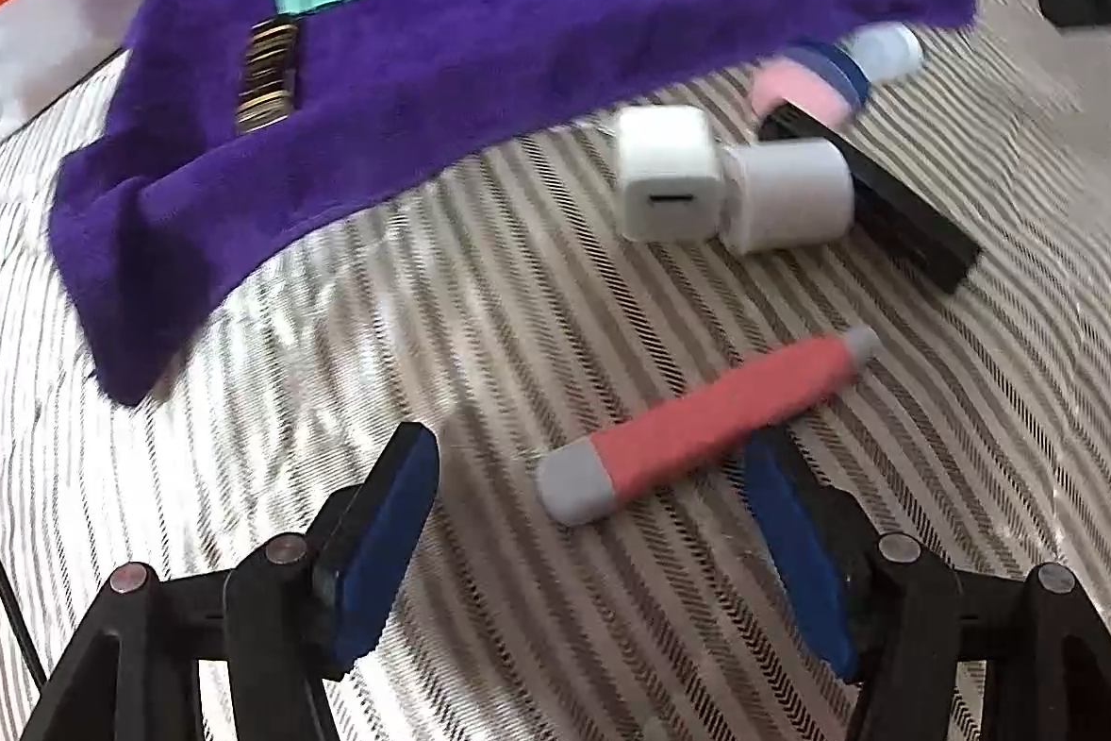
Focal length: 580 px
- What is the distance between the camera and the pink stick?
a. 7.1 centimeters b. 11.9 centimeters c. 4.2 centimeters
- b.
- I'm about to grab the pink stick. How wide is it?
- 1.5 centimeters
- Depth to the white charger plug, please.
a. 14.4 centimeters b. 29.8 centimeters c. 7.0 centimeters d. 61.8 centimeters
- a.
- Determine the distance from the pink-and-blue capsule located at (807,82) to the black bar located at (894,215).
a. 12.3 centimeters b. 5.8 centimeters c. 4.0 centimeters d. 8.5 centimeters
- b.
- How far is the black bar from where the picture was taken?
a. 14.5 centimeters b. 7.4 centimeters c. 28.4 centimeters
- a.
